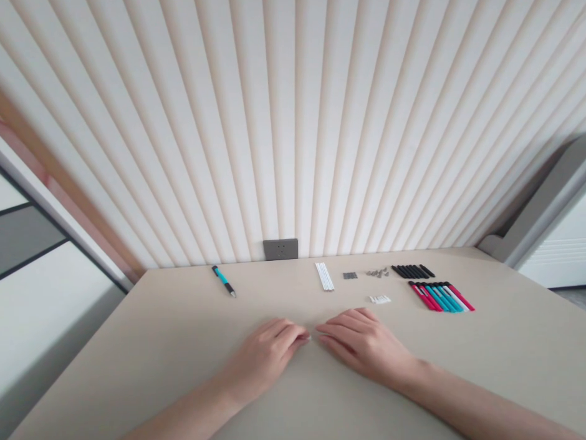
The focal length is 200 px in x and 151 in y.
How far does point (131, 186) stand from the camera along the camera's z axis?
1000 mm

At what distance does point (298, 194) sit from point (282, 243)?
623 millimetres

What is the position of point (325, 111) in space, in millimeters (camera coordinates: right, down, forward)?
(131, -581, 784)

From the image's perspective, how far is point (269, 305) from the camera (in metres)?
0.399

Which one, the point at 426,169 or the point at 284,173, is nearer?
the point at 426,169

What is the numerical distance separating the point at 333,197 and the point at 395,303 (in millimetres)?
780

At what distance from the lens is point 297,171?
38.32 inches

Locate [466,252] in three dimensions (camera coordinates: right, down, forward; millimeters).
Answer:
(518, 129, 576)

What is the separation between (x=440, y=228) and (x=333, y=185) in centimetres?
59.0

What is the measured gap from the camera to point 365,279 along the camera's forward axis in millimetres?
466

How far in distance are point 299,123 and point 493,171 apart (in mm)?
699

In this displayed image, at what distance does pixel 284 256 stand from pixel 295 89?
0.813m

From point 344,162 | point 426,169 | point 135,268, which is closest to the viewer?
point 426,169

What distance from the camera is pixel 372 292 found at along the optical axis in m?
0.429

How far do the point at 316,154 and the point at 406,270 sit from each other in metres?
0.729

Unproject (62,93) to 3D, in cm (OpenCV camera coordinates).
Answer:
(-87.2, -63.8, 75.9)

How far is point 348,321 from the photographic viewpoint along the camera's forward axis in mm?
301

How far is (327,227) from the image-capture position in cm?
123.4

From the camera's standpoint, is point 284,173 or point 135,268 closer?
point 135,268

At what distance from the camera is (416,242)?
56.3 centimetres

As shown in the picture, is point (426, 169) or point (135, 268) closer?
point (426, 169)

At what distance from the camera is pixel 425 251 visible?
1.889 feet

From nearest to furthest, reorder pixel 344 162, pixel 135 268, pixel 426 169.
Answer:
pixel 426 169 → pixel 135 268 → pixel 344 162
